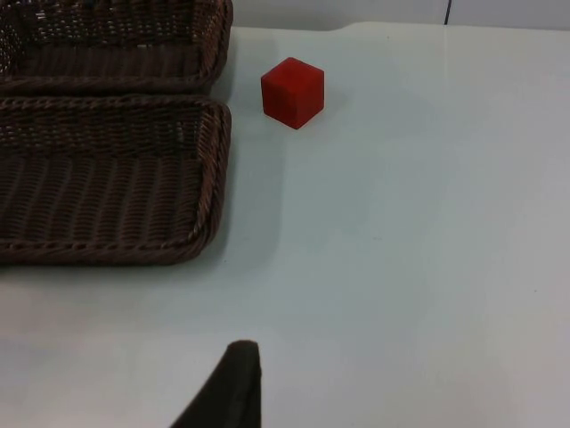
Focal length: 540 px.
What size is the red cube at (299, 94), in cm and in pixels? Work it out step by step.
Real size ~ 7.8 cm
Opposite edges: (262, 76), (323, 107)
Size in the image = sqrt((323 - 262)**2 + (107 - 76)**2) = 68 px
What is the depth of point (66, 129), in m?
0.546
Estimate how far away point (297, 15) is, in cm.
73.6
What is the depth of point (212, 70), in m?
0.552
